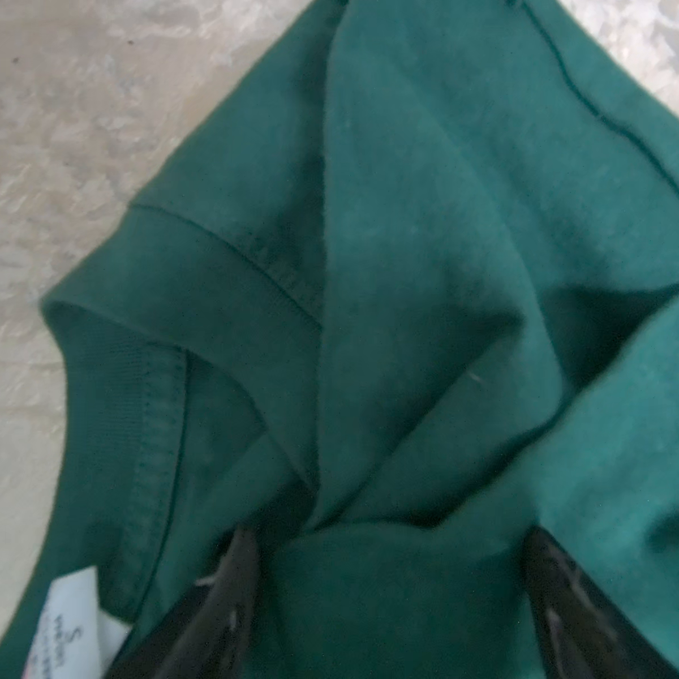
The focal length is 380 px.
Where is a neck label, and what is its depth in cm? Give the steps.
Position in the image: (72, 623)
Edge pixels: (40, 617), (122, 641)
Size in the image = √((122 − 40)² + (641 − 617)²) = 85 px
True size ≈ 2.0 cm
Distance = focal length × true size / size in the image = 380 × 2.0 / 85 = 8.9 cm
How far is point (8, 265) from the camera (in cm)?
10.1
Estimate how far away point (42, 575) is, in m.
0.091
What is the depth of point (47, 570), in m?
0.092
